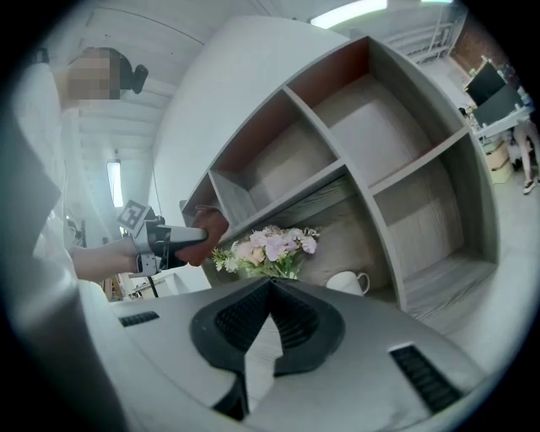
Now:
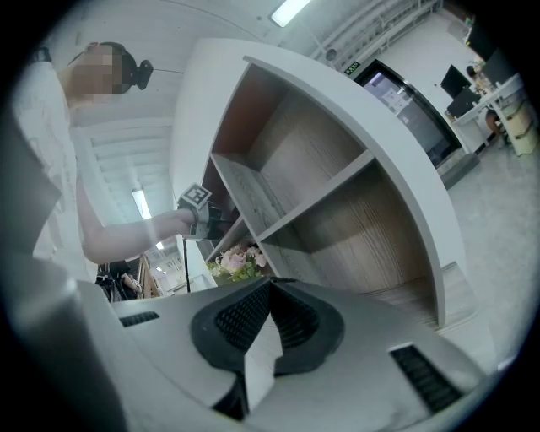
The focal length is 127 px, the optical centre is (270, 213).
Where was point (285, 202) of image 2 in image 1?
[357, 169]
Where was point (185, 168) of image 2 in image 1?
[181, 138]
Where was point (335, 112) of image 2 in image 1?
moved
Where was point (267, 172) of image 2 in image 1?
[336, 134]
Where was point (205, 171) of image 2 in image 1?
[260, 107]
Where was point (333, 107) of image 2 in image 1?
moved
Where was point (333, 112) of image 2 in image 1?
moved
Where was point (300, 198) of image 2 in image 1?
[377, 166]
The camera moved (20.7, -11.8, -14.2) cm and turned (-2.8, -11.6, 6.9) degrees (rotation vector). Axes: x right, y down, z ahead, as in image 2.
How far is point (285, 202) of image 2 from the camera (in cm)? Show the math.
Same point in image 1: (357, 169)
Lens distortion: too large to triangulate
Estimated depth ≈ 35.8 cm
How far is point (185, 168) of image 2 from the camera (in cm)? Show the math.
Same point in image 1: (181, 138)
Lens distortion: too large to triangulate
Estimated depth ≈ 100.7 cm
